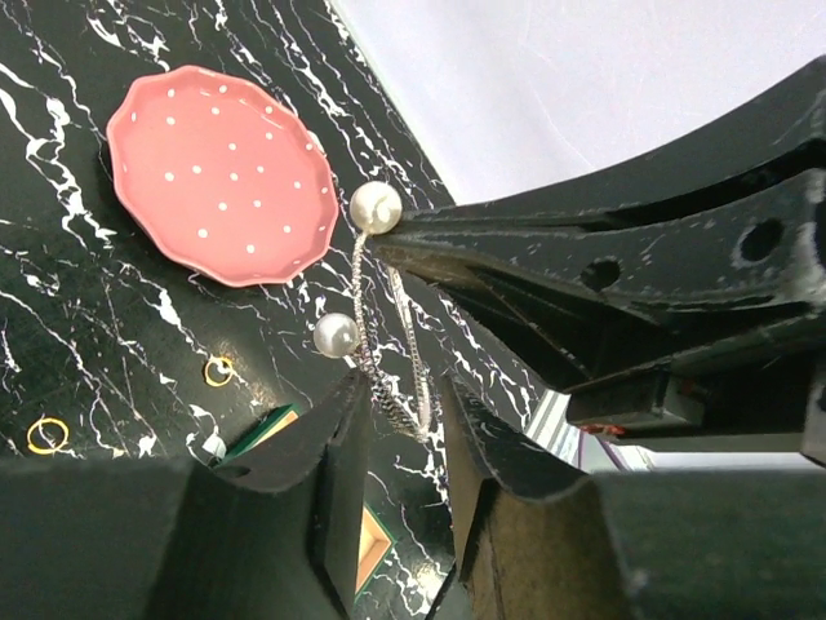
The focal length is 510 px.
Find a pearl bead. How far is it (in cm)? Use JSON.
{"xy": [374, 203], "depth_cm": 14.9}
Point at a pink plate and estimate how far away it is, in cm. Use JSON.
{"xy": [225, 180], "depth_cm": 43.0}
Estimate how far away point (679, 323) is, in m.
0.11
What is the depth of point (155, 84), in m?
0.40
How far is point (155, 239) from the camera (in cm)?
36.4
